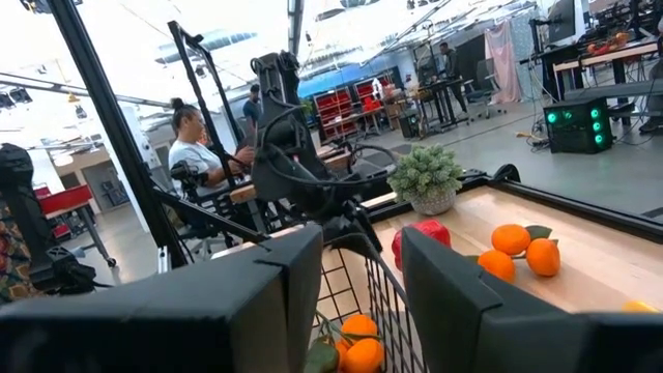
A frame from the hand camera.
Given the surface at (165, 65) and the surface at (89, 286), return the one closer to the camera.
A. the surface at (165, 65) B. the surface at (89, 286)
B
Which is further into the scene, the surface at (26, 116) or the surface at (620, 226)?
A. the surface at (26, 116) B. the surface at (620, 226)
A
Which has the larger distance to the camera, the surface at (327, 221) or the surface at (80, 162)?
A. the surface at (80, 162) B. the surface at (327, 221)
A
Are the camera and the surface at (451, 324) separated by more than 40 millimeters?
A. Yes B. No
A
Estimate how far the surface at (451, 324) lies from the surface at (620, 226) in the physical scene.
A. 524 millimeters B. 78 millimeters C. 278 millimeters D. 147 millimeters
A
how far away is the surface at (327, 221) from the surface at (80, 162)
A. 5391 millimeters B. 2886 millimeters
A
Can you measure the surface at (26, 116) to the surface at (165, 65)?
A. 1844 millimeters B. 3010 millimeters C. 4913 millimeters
A
